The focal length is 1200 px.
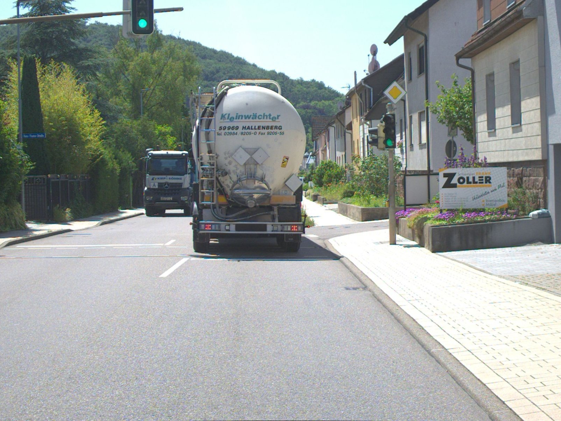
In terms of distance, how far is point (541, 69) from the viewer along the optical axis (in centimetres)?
2696

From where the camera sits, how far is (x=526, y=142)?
95.1 feet

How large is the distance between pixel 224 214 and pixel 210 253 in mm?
2251

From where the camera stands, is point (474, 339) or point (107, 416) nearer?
point (107, 416)

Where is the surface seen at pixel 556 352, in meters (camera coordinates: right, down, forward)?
(2.33, 1.18, 10.14)

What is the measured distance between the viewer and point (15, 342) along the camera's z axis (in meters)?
11.7

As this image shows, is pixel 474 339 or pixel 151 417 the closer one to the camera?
pixel 151 417

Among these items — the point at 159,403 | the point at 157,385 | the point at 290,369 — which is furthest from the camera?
the point at 290,369

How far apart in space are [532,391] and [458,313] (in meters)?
5.17

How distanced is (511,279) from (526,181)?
456 inches

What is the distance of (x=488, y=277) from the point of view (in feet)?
60.6

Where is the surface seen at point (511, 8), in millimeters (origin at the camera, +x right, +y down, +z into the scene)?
(5794, -5037, 30177)

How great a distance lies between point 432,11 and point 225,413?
37569mm

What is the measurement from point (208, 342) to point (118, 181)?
172ft

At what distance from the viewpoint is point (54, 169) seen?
50664mm

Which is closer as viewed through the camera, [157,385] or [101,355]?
[157,385]

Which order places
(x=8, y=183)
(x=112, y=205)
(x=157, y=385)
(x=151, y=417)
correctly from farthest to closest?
(x=112, y=205)
(x=8, y=183)
(x=157, y=385)
(x=151, y=417)

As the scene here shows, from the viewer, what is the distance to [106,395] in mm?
8713

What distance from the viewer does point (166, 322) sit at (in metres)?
13.6

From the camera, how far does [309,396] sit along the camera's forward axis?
887 centimetres

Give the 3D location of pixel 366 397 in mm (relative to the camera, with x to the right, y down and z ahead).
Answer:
(624, 1350, 8756)

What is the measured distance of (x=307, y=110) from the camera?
85.6 ft

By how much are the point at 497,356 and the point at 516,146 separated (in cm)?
2057
